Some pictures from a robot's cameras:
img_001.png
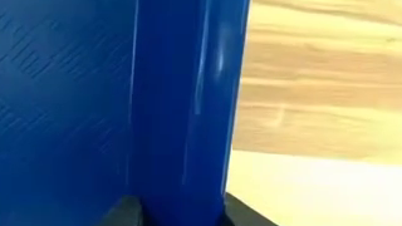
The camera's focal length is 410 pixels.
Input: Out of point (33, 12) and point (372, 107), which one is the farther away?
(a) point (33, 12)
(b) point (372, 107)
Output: (b) point (372, 107)
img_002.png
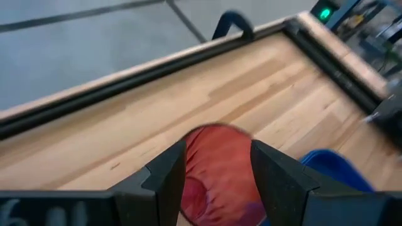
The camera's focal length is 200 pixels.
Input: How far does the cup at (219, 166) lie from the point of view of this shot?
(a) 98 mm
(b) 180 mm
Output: (b) 180 mm
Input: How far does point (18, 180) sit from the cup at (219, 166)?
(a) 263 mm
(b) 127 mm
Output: (a) 263 mm
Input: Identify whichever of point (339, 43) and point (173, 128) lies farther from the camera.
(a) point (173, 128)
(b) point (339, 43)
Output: (b) point (339, 43)
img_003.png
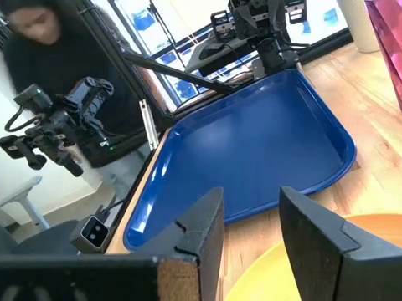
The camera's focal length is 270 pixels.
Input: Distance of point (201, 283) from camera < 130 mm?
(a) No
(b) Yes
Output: (b) Yes
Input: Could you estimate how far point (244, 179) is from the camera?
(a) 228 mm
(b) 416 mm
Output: (b) 416 mm
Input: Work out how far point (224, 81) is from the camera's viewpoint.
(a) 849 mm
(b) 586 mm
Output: (a) 849 mm
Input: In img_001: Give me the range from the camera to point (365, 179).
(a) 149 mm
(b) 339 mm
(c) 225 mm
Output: (a) 149 mm
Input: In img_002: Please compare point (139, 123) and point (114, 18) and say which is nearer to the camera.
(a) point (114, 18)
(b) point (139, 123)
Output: (b) point (139, 123)
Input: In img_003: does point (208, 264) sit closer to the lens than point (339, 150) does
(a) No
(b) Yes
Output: (b) Yes
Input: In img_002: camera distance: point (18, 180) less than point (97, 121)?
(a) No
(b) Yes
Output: (b) Yes
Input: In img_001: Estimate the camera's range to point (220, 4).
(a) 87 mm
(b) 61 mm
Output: (a) 87 mm
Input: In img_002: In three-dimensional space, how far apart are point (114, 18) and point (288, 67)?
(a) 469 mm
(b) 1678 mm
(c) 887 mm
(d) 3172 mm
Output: (b) 1678 mm
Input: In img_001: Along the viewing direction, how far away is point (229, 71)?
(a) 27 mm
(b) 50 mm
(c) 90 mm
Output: (c) 90 mm
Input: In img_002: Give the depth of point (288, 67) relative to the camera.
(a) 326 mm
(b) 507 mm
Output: (b) 507 mm
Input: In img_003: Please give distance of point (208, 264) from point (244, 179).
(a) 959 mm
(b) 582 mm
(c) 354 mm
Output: (c) 354 mm
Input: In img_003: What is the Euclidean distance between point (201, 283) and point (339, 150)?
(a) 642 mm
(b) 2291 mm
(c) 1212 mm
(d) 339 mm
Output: (d) 339 mm
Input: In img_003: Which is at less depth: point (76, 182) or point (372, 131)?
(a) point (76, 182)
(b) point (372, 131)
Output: (b) point (372, 131)
